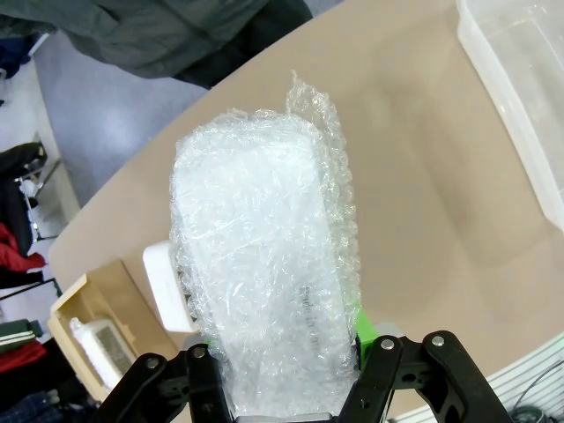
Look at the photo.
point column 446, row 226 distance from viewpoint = 14.9 inches
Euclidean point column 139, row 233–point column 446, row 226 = 18.7 inches
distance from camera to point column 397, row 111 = 14.6 inches
